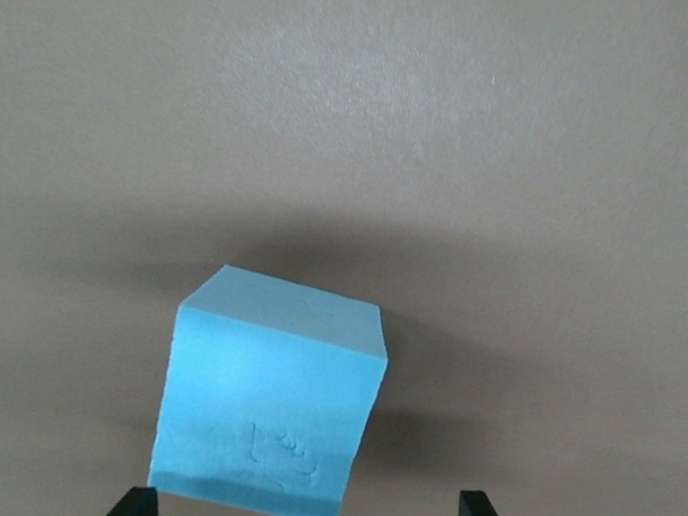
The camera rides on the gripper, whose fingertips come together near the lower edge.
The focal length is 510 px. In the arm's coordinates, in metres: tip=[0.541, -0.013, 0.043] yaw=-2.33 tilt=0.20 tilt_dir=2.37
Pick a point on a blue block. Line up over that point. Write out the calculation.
Blue block: at (269, 408)
Where the gripper would land: (310, 500)
Offset right in the picture ~ -0.010 m
Offset up in the picture ~ 0.038 m
Picture right, in the arm's axes = (cos(yaw), sin(yaw)) = (cos(-2.33), sin(-2.33)) = (-0.688, -0.725)
Picture up, in the arm's axes = (-sin(yaw), cos(yaw)) = (0.725, -0.688)
Move = offset right * picture right + offset up * picture up = -0.010 * (-0.688, -0.725) + 0.038 * (0.725, -0.688) = (0.034, -0.019) m
Goal = tip + move = (0.541, -0.013) + (0.034, -0.019) = (0.575, -0.032) m
Length of the move = sqrt(0.034**2 + (-0.019)**2) = 0.039 m
Already lined up (within 0.02 m)? 0.039 >= 0.02, so no
